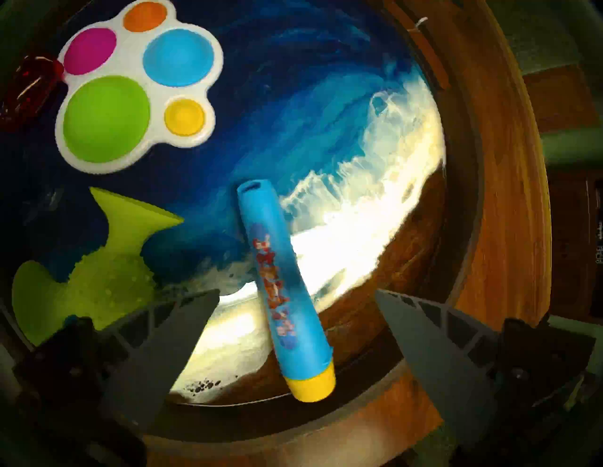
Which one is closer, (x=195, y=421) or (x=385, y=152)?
(x=195, y=421)

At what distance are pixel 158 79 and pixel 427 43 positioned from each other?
0.811 ft

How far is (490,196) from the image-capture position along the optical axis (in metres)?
0.28

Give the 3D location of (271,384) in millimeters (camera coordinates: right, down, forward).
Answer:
(-20, 122, 171)

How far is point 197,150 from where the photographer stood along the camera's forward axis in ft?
0.49

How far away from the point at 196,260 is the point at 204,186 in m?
0.05

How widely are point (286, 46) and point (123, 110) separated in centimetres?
13.1

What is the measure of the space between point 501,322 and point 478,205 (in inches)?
9.88

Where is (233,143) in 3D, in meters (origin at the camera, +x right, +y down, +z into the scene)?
(-0.045, -0.061, 0.156)

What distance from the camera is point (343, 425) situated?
8.27 inches

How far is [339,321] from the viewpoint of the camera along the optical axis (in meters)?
0.19

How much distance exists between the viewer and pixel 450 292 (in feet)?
0.61

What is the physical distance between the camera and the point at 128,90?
0.12 metres

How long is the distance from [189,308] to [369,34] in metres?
0.27

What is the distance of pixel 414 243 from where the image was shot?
0.21 m

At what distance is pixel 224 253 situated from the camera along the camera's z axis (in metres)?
0.16

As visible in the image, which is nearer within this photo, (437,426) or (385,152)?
(385,152)

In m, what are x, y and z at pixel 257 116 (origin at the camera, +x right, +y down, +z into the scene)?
(-0.029, -0.084, 0.161)

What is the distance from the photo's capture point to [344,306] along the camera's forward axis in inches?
7.46

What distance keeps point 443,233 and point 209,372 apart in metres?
0.24

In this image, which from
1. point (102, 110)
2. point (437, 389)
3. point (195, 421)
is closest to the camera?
point (437, 389)

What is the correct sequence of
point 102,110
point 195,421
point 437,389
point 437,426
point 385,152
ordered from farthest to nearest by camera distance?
point 437,426, point 385,152, point 195,421, point 102,110, point 437,389

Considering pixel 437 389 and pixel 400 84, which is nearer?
pixel 437 389
